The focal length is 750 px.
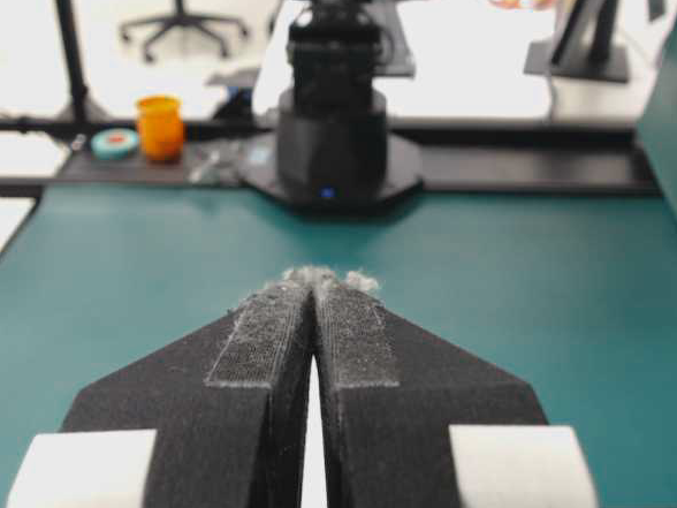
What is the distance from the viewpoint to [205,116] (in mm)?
1062

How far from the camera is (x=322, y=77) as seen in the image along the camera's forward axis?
0.772 meters

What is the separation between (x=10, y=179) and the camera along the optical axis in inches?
33.40

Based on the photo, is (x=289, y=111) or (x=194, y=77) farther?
(x=194, y=77)

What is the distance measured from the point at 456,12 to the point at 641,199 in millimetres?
899

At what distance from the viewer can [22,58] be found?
1288 mm

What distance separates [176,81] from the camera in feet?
4.298

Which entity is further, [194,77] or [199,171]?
[194,77]

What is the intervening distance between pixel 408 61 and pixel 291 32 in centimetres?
56.7

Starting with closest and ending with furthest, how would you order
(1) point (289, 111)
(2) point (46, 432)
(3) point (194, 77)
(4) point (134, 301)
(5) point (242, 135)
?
(2) point (46, 432) → (4) point (134, 301) → (1) point (289, 111) → (5) point (242, 135) → (3) point (194, 77)

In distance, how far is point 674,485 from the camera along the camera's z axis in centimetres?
48.6

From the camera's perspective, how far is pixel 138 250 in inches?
28.68

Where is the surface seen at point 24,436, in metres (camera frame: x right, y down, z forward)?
(-0.216, 0.125, 0.510)

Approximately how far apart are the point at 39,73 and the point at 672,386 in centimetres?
105.8

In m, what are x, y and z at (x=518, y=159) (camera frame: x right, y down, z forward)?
(0.224, -0.117, 0.935)

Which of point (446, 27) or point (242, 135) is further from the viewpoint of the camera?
point (446, 27)

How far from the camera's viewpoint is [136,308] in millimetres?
644

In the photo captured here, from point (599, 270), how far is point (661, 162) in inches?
9.13

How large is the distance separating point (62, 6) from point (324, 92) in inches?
15.76

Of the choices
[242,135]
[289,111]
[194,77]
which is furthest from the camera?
[194,77]

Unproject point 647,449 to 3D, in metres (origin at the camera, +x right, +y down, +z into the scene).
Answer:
(0.211, 0.134, 0.513)

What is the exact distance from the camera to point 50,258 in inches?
28.05

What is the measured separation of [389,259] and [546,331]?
167mm
